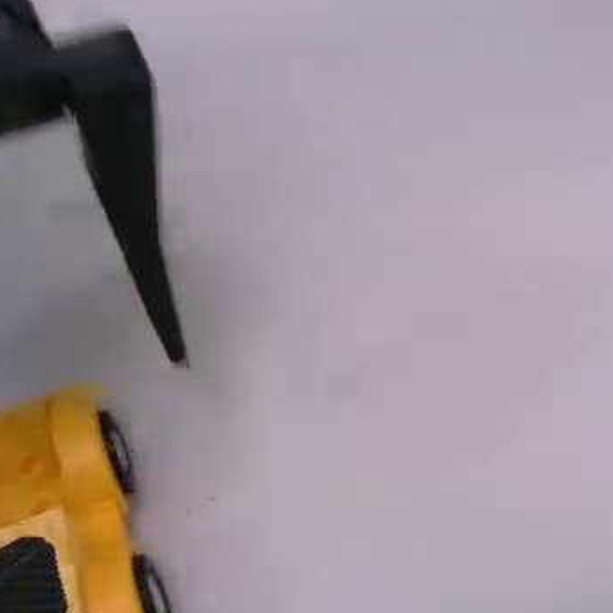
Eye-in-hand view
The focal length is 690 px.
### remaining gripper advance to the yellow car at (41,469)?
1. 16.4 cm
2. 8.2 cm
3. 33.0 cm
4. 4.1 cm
2

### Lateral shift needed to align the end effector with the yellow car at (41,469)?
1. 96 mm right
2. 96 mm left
2

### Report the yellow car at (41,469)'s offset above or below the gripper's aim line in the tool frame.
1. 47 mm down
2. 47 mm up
1

